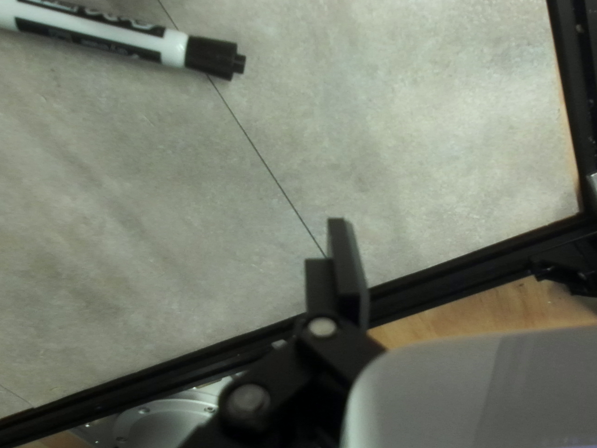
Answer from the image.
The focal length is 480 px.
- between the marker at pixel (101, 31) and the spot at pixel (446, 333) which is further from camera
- It's the spot at pixel (446, 333).
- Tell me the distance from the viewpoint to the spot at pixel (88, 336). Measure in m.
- It's 0.369 meters away.
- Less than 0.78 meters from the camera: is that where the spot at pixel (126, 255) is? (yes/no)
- Yes.
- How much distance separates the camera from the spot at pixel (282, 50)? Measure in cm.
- I'd estimate 23.9 centimeters.
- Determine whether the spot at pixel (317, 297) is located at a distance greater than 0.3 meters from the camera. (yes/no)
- No.
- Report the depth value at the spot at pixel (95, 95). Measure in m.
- Somewhere near 0.255 meters.
